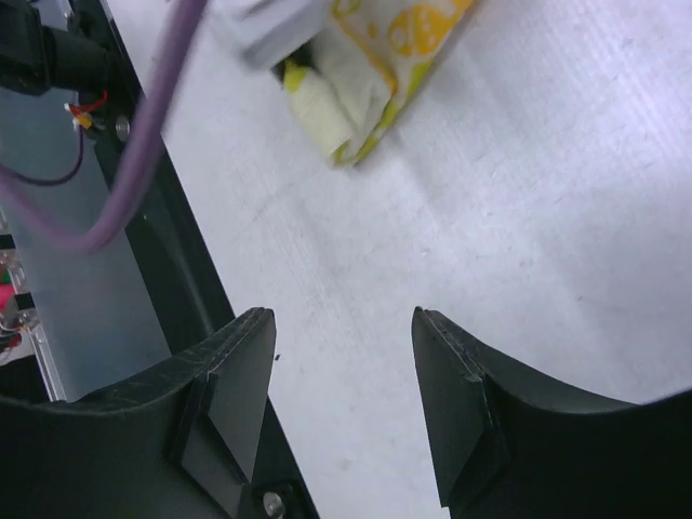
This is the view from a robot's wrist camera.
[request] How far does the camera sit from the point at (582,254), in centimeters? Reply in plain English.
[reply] The point at (582,254) has a depth from the camera of 23.9 centimeters.
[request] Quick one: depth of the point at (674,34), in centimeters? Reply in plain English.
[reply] Measured from the camera, the point at (674,34) is 20.4 centimeters away.
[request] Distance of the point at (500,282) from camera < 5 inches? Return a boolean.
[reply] False
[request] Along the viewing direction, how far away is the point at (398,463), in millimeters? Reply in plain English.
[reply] From the viewpoint of this photo, the point at (398,463) is 331 millimeters away.
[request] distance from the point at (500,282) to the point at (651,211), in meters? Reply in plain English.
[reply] The segment joining the point at (500,282) and the point at (651,211) has a length of 0.088 meters.
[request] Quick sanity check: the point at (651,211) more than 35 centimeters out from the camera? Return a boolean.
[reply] False
